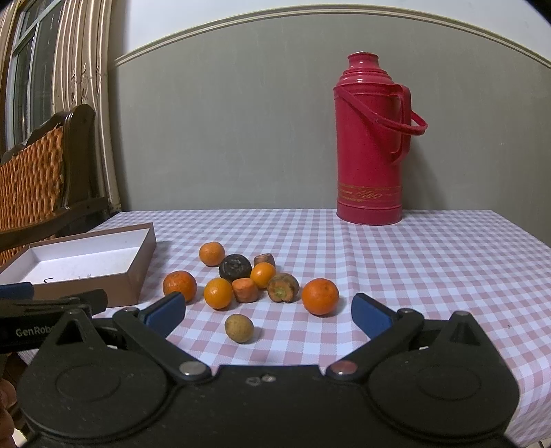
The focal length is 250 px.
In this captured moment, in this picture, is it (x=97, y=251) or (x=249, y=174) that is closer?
(x=97, y=251)

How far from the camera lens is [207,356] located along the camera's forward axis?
208mm

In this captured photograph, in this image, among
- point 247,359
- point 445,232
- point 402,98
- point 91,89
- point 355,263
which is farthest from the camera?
point 91,89

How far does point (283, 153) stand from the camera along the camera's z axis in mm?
633

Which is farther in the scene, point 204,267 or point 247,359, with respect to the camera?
point 204,267

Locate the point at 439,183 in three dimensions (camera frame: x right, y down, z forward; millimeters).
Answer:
(444, -129, 555)

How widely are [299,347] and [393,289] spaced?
14.4cm

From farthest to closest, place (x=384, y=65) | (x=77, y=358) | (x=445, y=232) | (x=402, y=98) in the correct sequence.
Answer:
(x=384, y=65) → (x=445, y=232) → (x=402, y=98) → (x=77, y=358)

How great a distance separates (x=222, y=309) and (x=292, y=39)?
64.3 centimetres

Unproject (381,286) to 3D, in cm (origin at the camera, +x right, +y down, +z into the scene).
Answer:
(13.8, 6.6, 29.1)

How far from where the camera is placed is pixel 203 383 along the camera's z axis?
52 millimetres

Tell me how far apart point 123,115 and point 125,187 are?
0.826 ft

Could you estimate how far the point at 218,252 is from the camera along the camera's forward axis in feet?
1.221

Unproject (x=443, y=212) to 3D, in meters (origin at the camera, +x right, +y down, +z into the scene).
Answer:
(0.439, -0.052, 0.540)

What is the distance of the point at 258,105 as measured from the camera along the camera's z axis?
60.3 cm

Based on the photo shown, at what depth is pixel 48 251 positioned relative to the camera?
0.400 metres

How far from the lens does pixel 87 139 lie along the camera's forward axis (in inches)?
25.79

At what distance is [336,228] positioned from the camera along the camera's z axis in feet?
1.608

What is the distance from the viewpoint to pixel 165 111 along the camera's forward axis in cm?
66.3

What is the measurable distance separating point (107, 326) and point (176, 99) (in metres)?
0.740

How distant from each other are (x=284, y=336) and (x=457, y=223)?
0.481 metres

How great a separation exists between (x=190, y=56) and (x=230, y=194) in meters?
0.437

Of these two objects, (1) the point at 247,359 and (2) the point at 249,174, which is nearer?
(1) the point at 247,359
